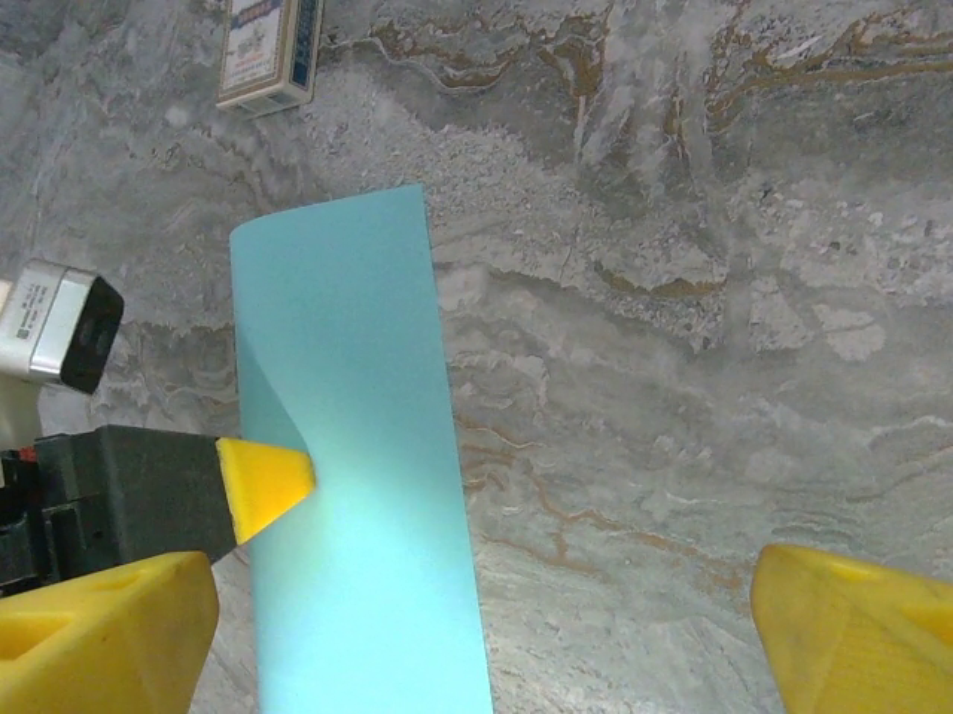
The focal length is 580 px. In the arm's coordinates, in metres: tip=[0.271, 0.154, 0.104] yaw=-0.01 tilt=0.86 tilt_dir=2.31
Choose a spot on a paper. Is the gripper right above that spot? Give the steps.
Paper: pixel (368, 625)
Going straight down, the gripper lands at: (682, 517)
Offset right in the picture ≈ -0.121 m
Offset up in the picture ≈ -0.046 m
Picture right, in the arm's axes = (cos(yaw), sin(yaw)) = (cos(-0.01), sin(-0.01)) = (1.000, -0.010)
Picture up, in the arm's axes = (-sin(yaw), cos(yaw)) = (0.010, 1.000)
Move = offset right × picture right + offset up × picture up = -0.121 × (1.000, -0.010) + (-0.046) × (0.010, 1.000) = (-0.121, -0.045) m
Goal = tip + move = (0.271, 0.154) + (-0.121, -0.045) = (0.150, 0.109) m
Length of the move = √((-0.121)² + (-0.045)²) = 0.129 m
Lined up (within 0.02 m)? 0.129 ≥ 0.02, so no
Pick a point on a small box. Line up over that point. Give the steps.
Small box: pixel (270, 48)
Going straight down, the gripper lands at: (682, 517)
Offset right in the picture ≈ -0.170 m
Offset up in the picture ≈ 0.210 m
Picture right, in the arm's axes = (cos(yaw), sin(yaw)) = (cos(-0.01), sin(-0.01)) = (1.000, -0.010)
Picture up, in the arm's axes = (-sin(yaw), cos(yaw)) = (0.010, 1.000)
Move = offset right × picture right + offset up × picture up = -0.170 × (1.000, -0.010) + 0.210 × (0.010, 1.000) = (-0.168, 0.212) m
Goal = tip + move = (0.271, 0.154) + (-0.168, 0.212) = (0.103, 0.366) m
Length of the move = √((-0.168)² + 0.212²) = 0.270 m
Lined up before the move (within 0.02 m)? 0.270 ≥ 0.02, so no
